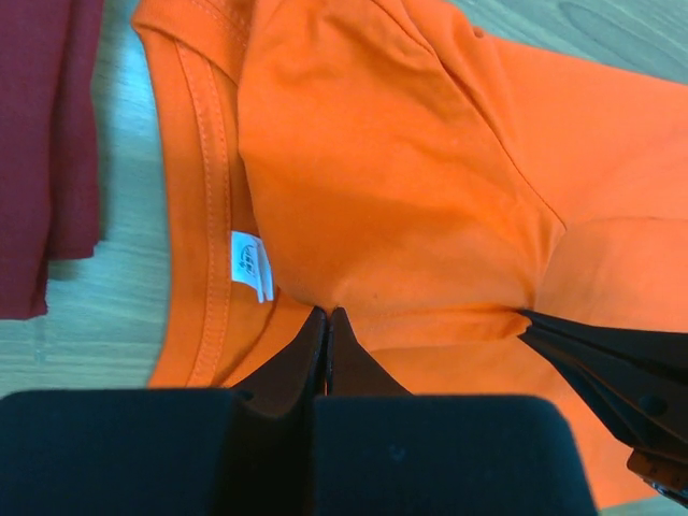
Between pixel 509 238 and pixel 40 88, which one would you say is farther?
pixel 509 238

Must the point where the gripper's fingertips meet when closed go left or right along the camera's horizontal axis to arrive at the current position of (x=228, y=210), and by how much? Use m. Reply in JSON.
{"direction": "left", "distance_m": 0.049}

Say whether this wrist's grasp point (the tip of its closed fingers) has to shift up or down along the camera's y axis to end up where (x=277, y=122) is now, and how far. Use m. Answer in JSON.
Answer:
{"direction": "up", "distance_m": 0.081}

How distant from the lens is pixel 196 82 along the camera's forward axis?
17.7 centimetres

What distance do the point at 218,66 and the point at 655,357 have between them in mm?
216

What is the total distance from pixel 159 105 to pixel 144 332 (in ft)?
0.344

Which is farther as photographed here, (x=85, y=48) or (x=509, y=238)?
(x=509, y=238)

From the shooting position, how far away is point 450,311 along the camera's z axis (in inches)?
8.29

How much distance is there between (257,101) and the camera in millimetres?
182

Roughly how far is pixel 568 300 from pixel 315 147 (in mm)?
206

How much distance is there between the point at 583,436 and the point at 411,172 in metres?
0.273

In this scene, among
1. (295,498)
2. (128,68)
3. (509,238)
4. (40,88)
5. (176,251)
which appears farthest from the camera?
(509,238)

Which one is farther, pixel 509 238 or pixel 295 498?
pixel 509 238

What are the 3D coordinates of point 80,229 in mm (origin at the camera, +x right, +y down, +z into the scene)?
(-104, -13, 162)

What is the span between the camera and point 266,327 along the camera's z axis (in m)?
0.217

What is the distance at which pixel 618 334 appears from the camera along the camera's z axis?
7.26 inches

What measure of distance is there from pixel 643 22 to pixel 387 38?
171 mm

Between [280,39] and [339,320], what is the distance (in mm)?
129

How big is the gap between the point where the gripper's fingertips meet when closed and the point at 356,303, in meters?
0.037

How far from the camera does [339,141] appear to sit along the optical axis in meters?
0.195

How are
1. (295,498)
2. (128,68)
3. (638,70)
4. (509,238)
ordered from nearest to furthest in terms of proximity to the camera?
(295,498) < (128,68) < (509,238) < (638,70)

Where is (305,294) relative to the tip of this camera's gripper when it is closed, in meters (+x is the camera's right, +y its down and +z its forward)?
(-0.011, -0.005, 0.032)

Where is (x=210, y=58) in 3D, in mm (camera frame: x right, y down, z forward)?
(-58, -86, 176)

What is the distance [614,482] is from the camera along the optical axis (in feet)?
1.205

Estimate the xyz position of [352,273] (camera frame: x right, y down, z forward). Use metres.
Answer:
(0.002, 0.005, 0.184)

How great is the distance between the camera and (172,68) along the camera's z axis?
0.568 feet

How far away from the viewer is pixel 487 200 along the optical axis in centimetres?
22.4
